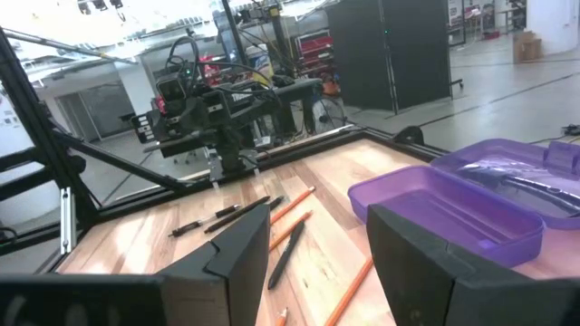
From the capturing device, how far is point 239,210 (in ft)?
1.898

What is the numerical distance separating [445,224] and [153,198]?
0.638 metres

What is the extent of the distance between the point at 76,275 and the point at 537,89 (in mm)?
4677

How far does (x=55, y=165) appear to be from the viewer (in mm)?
640

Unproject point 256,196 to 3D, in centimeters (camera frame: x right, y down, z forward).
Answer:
(-7.5, 6.6, 62.1)

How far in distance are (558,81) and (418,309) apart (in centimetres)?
485.9

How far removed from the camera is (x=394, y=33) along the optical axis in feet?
12.250

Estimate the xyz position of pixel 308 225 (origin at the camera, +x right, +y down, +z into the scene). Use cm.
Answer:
(2.7, 9.5, 46.3)

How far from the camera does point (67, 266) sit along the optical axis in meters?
0.537

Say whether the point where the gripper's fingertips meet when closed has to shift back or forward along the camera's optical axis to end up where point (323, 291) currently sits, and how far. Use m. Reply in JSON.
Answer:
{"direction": "forward", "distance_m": 0.219}

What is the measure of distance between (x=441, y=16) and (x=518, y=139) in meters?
2.043

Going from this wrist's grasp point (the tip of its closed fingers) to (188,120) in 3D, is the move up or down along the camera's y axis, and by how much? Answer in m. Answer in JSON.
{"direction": "up", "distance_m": 0.102}

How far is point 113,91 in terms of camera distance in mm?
4164

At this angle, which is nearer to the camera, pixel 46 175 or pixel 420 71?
pixel 46 175

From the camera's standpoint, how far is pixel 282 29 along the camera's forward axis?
64.66 inches

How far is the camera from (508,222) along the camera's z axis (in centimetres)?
33.4

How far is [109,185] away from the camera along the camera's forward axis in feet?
12.131

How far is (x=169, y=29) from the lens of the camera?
13.622 feet

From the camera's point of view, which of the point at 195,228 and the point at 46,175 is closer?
the point at 195,228

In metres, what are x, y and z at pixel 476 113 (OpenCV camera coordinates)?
(2.065, -0.579, 3.279)

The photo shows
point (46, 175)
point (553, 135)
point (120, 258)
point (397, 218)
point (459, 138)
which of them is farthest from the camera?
point (459, 138)

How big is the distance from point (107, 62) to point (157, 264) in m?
4.544

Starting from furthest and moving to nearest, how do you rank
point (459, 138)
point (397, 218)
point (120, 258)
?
point (459, 138), point (120, 258), point (397, 218)

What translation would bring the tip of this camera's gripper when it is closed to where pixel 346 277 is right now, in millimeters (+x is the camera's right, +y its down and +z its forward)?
(53, 111, 230)

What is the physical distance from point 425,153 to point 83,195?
761 millimetres

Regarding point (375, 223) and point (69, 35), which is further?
point (69, 35)

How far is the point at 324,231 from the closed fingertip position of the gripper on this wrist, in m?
0.341
